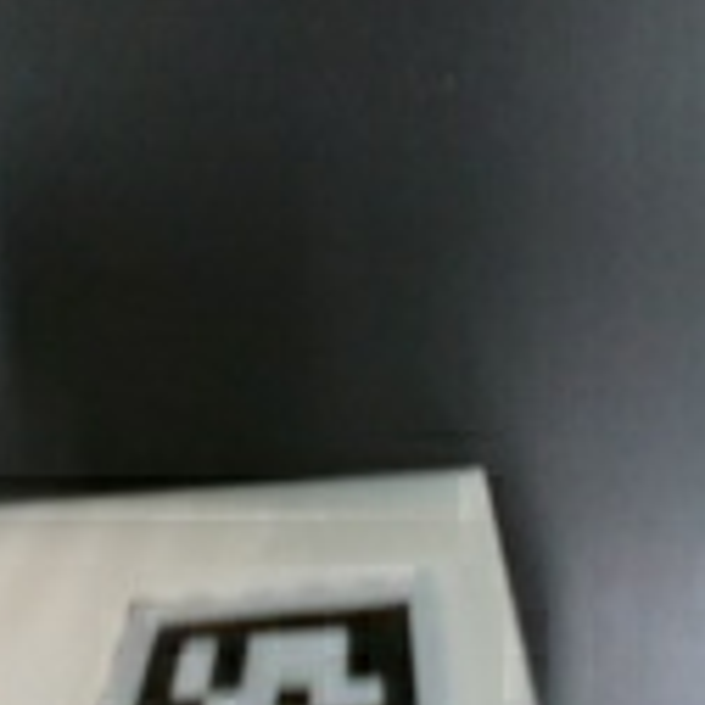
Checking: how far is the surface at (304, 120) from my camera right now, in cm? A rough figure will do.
Along the camera's viewing axis, the surface at (304, 120) is 8 centimetres out.
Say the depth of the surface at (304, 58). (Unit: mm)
In this image, the depth of the surface at (304, 58) is roughly 79 millimetres.
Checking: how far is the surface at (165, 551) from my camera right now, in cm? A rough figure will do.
The surface at (165, 551) has a depth from the camera of 8 centimetres.
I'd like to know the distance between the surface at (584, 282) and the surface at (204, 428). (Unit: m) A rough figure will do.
The surface at (584, 282) and the surface at (204, 428) are 0.04 metres apart.
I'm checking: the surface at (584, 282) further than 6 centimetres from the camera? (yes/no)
yes
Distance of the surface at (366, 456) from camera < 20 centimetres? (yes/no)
yes
